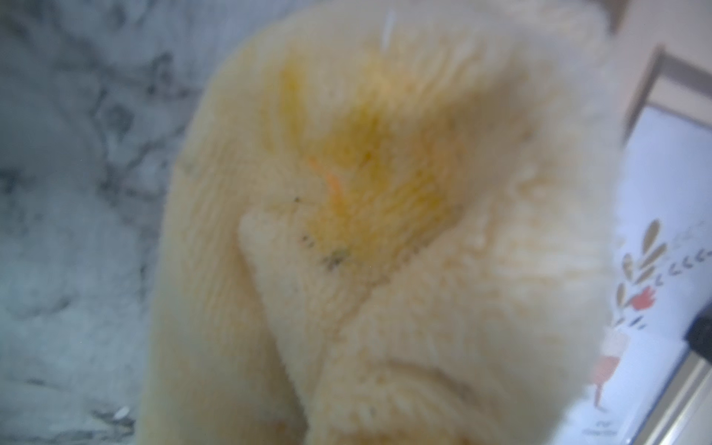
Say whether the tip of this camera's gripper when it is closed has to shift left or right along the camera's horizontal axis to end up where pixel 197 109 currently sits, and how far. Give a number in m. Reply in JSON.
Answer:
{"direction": "left", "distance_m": 0.043}

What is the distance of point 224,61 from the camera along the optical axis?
0.064 m

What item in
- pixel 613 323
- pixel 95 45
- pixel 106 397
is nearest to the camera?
pixel 95 45

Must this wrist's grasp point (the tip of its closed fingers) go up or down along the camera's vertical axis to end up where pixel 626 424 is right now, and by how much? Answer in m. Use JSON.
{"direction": "down", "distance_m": 0.052}

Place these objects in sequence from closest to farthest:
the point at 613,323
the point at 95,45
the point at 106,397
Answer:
1. the point at 95,45
2. the point at 106,397
3. the point at 613,323

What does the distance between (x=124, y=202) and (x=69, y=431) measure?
3.27 inches

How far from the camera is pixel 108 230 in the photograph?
0.236ft

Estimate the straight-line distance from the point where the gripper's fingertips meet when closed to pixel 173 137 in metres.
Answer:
0.093

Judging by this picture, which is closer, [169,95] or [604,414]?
[169,95]

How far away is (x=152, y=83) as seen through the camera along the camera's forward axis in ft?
0.208

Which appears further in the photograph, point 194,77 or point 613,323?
point 613,323

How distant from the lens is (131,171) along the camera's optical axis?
0.069 m

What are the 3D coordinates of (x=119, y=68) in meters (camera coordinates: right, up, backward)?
(-0.059, 0.036, -0.061)

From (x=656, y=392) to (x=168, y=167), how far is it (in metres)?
0.241

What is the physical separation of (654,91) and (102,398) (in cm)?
21.1

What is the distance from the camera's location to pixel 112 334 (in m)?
0.081

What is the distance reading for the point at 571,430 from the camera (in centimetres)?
12.9

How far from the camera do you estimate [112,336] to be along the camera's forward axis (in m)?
0.081

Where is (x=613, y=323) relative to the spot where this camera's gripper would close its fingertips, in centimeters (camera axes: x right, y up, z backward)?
(11.1, 1.0, -1.5)

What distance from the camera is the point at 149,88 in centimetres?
6.4

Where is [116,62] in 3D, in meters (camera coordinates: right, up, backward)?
(-0.060, 0.037, -0.061)

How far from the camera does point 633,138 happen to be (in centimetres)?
8.6

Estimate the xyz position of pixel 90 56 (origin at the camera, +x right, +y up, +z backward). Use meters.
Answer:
(-0.065, 0.038, -0.060)

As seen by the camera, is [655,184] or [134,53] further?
[655,184]

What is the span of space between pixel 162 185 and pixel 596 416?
8.46 inches

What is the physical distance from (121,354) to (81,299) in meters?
0.021
